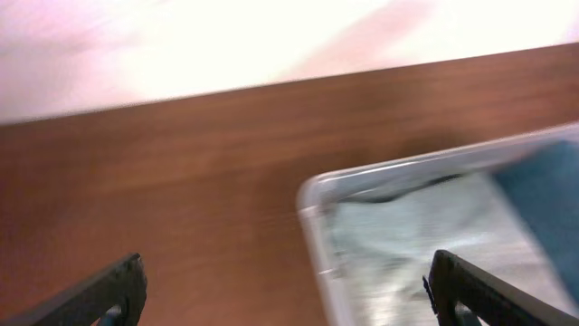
Please report the left/right offset of the dark blue cloth at (537, 181) from the gripper. In mm, please.
270 mm right.
The container at (338, 185) sideways from the fingers: how far, in mm?
49 mm right.
How far forward along the approach axis does the container at (338, 185) sit relative to the gripper's fingertips, in mm?
188 mm.
How far should I advance the hand so its fingertips are level with the dark blue cloth at (537, 181), in mm?
206 mm.
